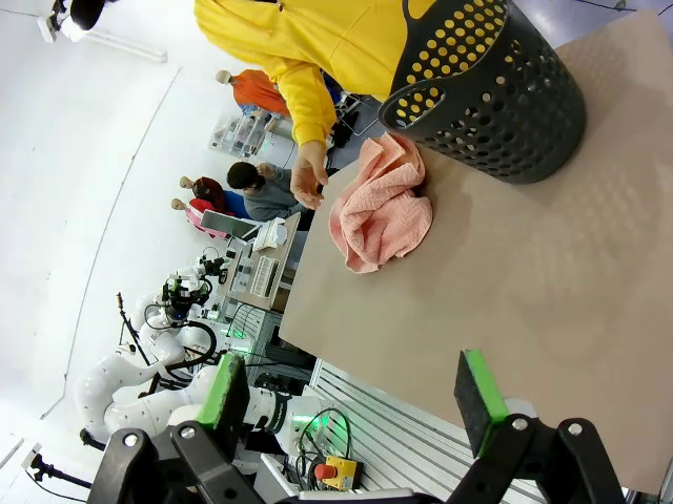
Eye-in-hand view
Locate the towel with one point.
(381, 206)

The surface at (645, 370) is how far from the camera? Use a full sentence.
The surface at (645, 370) appears at a camera distance of 26 centimetres.

